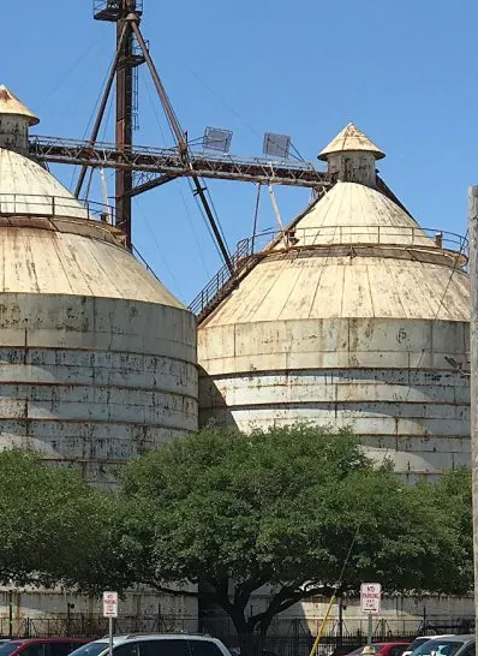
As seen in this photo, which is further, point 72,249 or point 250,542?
point 72,249

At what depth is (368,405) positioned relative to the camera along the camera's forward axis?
79183 millimetres

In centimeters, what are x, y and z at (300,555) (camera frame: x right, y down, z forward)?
(223, 821, 6267)

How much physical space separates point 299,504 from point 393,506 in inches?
139

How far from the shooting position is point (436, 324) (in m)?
79.6

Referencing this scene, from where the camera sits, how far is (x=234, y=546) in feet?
207

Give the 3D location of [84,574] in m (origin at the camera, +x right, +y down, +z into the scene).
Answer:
(-5.73, 9.15, 64.35)

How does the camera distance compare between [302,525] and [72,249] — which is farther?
[72,249]

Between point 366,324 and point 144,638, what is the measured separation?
43365mm

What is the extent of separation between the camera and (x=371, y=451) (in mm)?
78782

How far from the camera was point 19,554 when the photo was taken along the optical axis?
59196 millimetres

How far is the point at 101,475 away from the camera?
238 feet

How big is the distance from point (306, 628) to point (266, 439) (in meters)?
11.7

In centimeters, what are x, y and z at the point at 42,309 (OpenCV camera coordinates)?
(-805, -76, 7151)

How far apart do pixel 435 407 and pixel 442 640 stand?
47971mm

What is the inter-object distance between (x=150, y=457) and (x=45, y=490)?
8.88 meters

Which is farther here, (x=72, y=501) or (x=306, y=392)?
(x=306, y=392)

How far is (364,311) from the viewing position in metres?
79.9

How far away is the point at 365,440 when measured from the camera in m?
78.9

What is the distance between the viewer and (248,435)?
2869 inches

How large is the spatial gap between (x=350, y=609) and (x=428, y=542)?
12004mm
